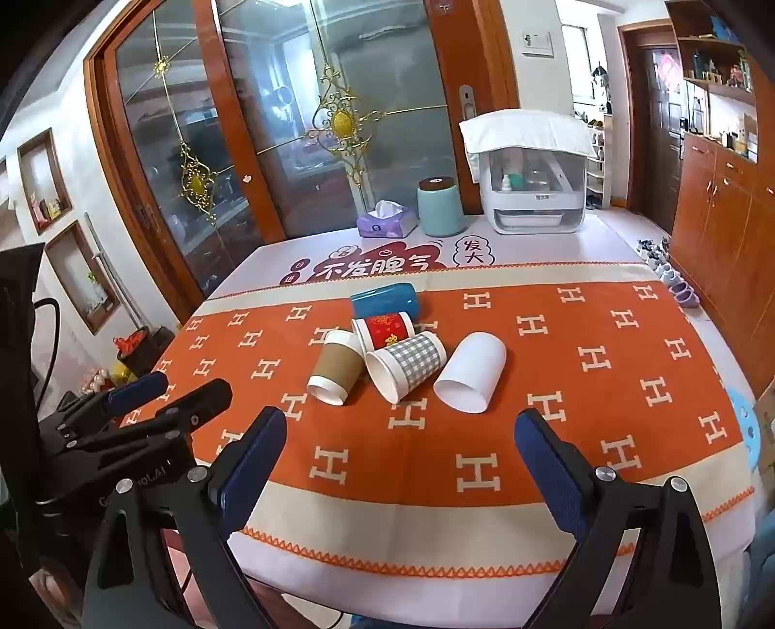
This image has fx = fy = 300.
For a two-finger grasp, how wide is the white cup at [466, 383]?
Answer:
about 6.3 cm
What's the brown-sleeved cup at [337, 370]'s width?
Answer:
about 5.8 cm
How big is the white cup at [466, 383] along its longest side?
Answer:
about 10.3 cm
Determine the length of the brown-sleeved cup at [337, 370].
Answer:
about 10.4 cm
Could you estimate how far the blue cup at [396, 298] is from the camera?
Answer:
about 46.5 cm
